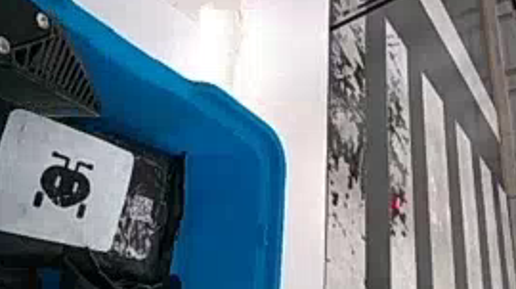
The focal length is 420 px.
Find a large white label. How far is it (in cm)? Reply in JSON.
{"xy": [10, 200], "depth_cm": 18.7}
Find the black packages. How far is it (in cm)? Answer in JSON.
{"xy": [163, 184], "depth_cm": 25.7}
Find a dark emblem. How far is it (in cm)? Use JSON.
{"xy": [65, 184], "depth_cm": 20.5}
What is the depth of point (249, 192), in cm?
26.7
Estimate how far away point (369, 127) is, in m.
2.492
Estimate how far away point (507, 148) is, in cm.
557.3
